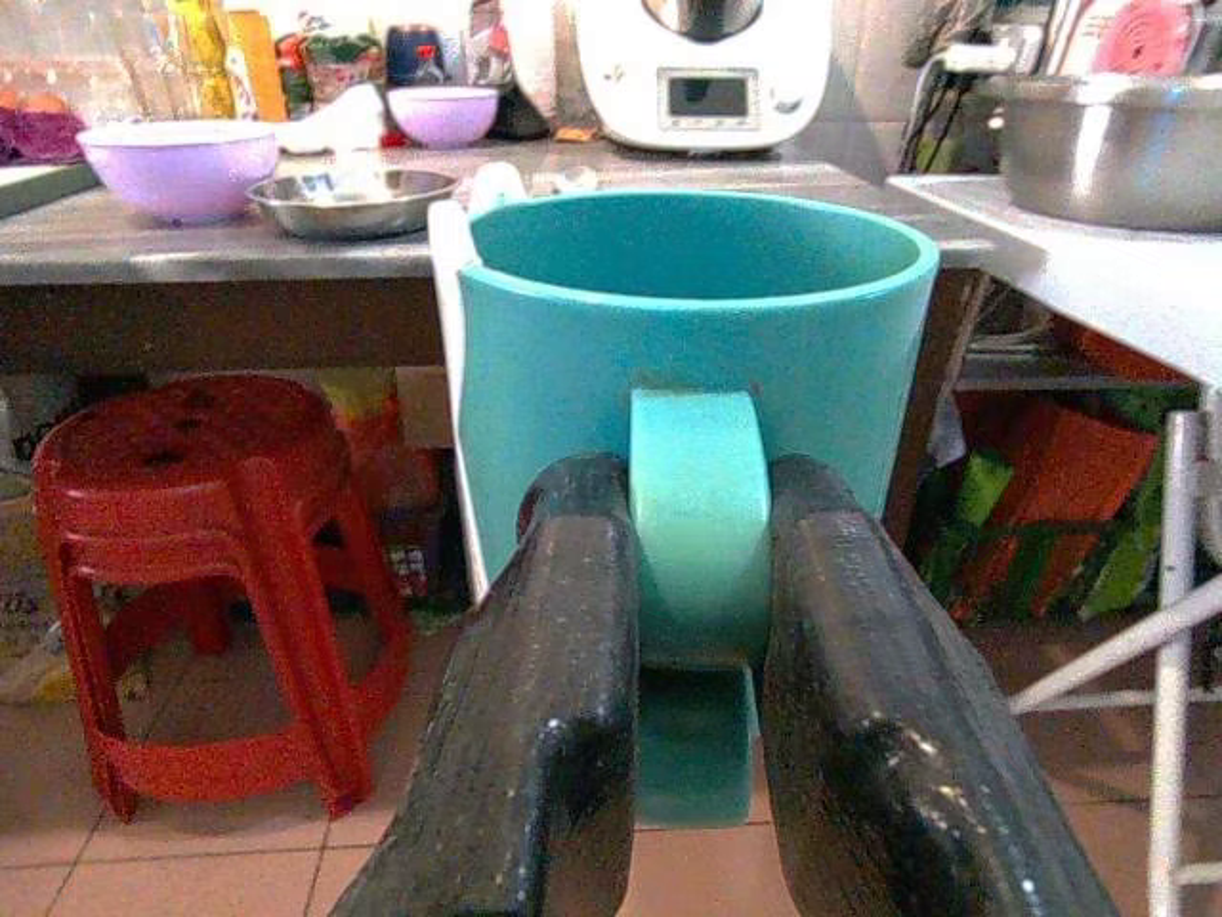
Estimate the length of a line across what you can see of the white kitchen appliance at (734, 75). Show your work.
Actual size ≈ 28.1 cm
Edge pixels: (583, 75), (825, 75)
Apparent size = 825 - 583 = 242 px
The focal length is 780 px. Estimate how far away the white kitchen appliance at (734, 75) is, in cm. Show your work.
Distance from the camera = focal length × actual size / apparent size = 780 × 28.1 / 242 = 90.6 cm
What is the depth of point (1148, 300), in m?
0.49
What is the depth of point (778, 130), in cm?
88.6
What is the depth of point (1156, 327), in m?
0.49
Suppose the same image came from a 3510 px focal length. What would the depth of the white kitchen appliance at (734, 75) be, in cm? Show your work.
Distance from the camera = focal length × actual size / apparent size = 3510 × 28.1 / 242 = 407.6 cm
